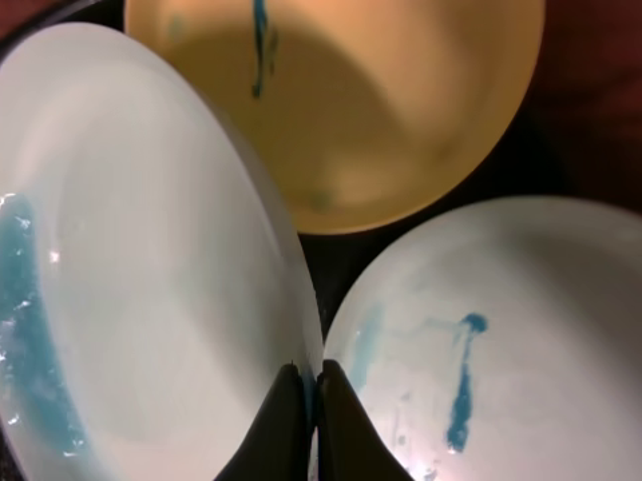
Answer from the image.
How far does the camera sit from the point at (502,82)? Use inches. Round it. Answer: Roughly 9 inches.
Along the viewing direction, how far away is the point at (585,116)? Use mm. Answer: Roughly 229 millimeters.
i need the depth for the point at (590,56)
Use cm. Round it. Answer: Roughly 23 centimeters.
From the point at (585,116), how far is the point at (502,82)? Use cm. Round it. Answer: Roughly 5 centimeters.
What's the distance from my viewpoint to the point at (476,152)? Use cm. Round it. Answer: Roughly 22 centimeters.
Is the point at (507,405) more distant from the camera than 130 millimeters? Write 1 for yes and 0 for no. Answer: 1
